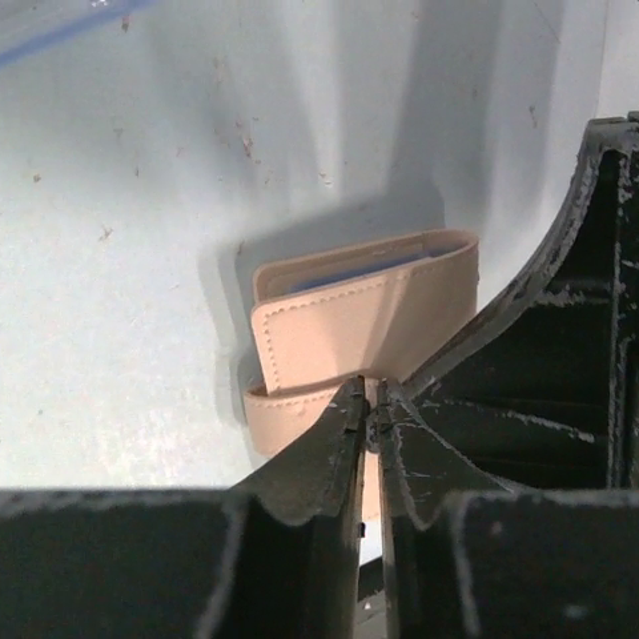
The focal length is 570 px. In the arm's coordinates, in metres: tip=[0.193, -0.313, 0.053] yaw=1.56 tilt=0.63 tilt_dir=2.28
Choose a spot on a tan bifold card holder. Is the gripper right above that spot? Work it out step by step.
Tan bifold card holder: at (361, 306)
Spot straight below the gripper: (316, 337)
Gap right in the image ≈ 0.015 m
Gap up in the image ≈ 0.008 m
Image right, in the arm's axes = (cos(yaw), sin(yaw)) = (cos(1.56), sin(1.56)) = (0.011, 1.000)
Image up, in the arm's axes = (-sin(yaw), cos(yaw)) = (-1.000, 0.011)
Move = gap right · image right + gap up · image up = 0.015 · (0.011, 1.000) + 0.008 · (-1.000, 0.011) = (-0.008, 0.015) m
Goal = tip + move = (0.193, -0.313) + (-0.008, 0.015) = (0.185, -0.298) m
Distance to move = √((-0.008)² + 0.015²) = 0.017 m
Lined up (within 0.02 m)? 0.017 < 0.02, so yes
